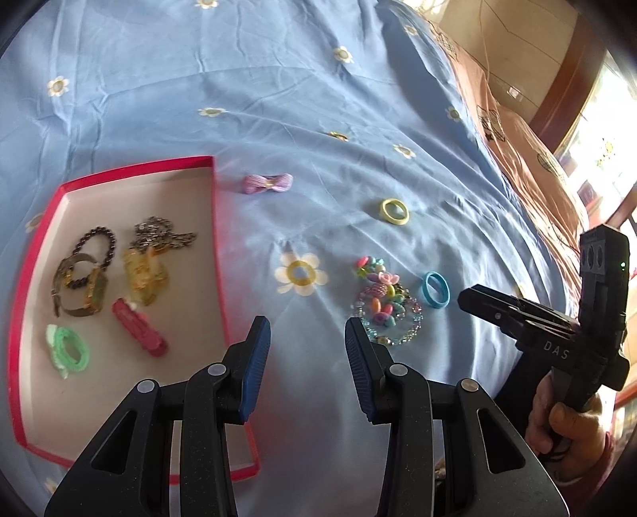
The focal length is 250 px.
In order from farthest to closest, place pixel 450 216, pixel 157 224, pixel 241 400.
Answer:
pixel 450 216 > pixel 157 224 > pixel 241 400

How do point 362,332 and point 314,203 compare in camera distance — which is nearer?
point 362,332

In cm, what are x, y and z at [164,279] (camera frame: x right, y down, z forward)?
(-11.5, 1.5, 17.4)

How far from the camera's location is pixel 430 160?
39.9 centimetres

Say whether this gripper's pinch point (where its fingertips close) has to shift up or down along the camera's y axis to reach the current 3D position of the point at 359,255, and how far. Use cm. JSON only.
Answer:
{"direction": "up", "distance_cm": 4.1}

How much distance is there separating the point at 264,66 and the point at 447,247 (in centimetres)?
45.0

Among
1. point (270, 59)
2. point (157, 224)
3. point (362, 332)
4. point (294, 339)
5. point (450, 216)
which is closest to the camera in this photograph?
point (362, 332)

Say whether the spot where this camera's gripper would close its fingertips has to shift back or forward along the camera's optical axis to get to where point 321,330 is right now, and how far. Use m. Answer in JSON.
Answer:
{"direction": "forward", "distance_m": 0.048}

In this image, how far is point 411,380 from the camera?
0.228ft

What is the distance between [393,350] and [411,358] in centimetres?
1.8

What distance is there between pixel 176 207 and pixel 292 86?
34.3 cm

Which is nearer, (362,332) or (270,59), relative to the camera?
(362,332)

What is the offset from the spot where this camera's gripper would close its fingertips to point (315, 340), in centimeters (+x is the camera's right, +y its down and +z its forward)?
(0.6, 2.3, 4.2)

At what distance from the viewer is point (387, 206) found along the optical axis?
280 millimetres

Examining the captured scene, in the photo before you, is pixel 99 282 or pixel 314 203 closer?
pixel 99 282

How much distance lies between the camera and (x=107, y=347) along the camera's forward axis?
0.433ft

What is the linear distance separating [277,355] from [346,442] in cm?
7.9

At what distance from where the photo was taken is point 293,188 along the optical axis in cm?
26.1

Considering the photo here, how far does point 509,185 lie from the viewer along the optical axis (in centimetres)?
48.9

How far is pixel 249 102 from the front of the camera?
345 millimetres

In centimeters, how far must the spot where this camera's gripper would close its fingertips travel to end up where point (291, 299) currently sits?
6.2

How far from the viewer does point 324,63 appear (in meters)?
0.401

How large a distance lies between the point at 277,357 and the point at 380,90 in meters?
0.587

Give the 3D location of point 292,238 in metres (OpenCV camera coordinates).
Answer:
(-0.014, -0.021, 0.227)

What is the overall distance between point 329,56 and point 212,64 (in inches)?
9.88

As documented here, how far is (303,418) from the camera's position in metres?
0.136

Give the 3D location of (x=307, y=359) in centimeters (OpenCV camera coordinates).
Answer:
(0.1, 6.9, 16.2)
